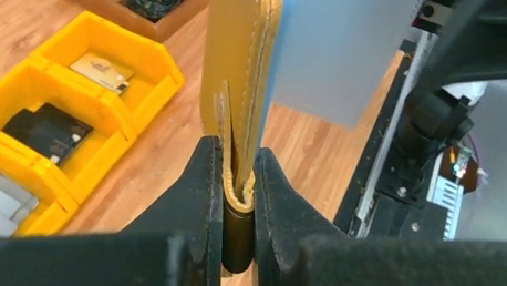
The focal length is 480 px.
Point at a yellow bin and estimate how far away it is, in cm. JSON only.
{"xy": [91, 34], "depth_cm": 73.1}
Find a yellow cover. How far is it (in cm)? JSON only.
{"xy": [241, 64], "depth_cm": 10.4}
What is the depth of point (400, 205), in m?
0.662
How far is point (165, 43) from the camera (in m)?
0.807
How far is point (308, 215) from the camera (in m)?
0.090
